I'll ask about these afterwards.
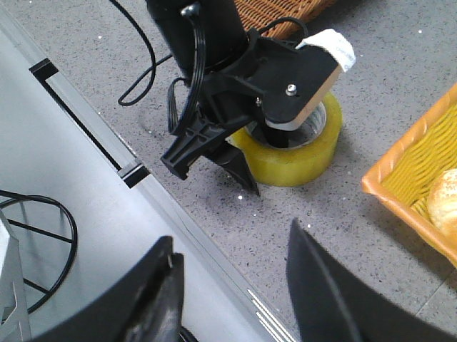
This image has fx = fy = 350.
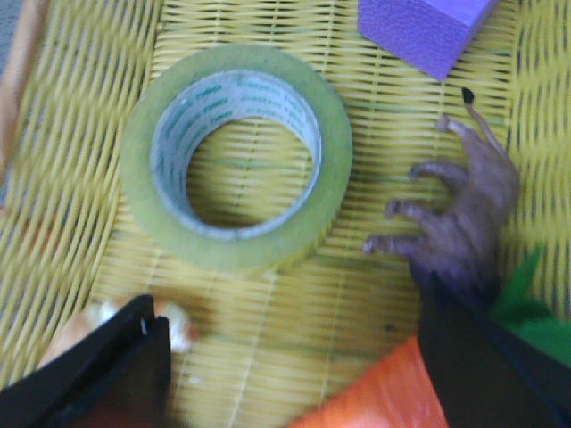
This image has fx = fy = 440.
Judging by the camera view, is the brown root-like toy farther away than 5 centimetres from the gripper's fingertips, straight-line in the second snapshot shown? Yes
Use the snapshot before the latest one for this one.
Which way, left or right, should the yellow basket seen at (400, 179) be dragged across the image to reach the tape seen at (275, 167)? left
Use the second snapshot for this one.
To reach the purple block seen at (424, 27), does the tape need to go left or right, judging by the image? right
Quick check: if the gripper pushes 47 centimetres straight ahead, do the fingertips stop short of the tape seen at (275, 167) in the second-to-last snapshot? No
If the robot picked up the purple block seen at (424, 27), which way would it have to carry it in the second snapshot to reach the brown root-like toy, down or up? down
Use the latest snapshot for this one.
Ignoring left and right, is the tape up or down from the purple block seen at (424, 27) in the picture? down
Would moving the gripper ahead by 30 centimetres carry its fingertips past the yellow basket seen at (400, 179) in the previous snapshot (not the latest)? Yes
